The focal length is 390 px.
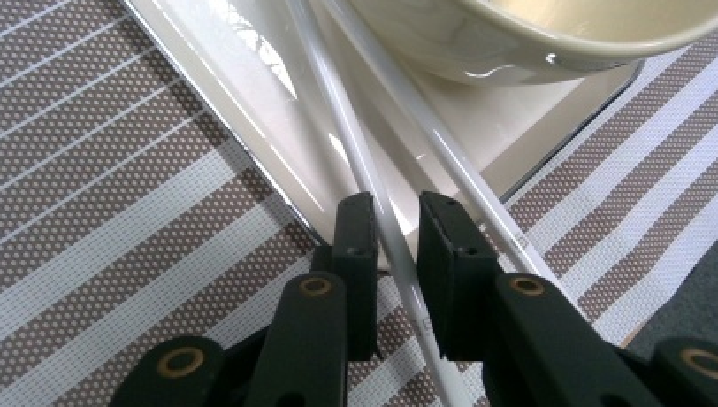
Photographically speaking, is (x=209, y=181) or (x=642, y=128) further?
(x=642, y=128)

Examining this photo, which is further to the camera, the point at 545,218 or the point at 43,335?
the point at 545,218

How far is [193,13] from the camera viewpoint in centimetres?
12.4

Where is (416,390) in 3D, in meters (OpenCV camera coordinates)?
(0.020, 0.064, 0.130)

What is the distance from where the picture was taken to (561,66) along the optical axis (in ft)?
0.28

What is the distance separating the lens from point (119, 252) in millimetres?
116

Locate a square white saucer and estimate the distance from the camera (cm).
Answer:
(253, 105), 12.6 cm

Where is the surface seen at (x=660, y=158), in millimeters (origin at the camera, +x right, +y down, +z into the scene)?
(127, -19, 159)

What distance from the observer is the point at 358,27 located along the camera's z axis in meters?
0.11

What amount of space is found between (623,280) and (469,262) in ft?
0.37

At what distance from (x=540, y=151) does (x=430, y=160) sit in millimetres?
37

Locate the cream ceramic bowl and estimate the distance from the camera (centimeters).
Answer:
(481,34), 7.8 centimeters

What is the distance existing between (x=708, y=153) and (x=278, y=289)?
18.8cm

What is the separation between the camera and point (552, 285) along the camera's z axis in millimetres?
71

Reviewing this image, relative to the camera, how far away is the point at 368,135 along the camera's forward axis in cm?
13.2

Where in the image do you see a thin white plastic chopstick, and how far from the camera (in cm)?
(375,183), 9.8 cm

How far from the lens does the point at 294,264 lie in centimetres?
12.6

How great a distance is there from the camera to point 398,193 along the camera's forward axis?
133 millimetres

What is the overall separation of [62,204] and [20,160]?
0.057ft

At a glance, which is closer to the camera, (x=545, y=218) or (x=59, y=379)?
(x=59, y=379)
